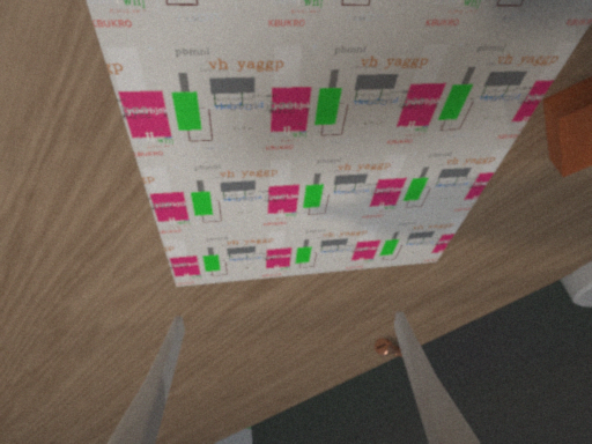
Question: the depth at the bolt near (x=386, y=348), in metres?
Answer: 0.464 m.

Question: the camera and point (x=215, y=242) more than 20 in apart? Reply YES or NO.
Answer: NO.

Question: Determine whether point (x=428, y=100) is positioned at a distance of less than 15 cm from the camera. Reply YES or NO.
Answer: NO.

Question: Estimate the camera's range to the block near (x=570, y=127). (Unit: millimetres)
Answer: 215 mm.

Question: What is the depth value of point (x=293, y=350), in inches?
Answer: 18.3 in.

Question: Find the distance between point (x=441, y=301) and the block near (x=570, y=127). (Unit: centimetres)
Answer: 23.8 cm.

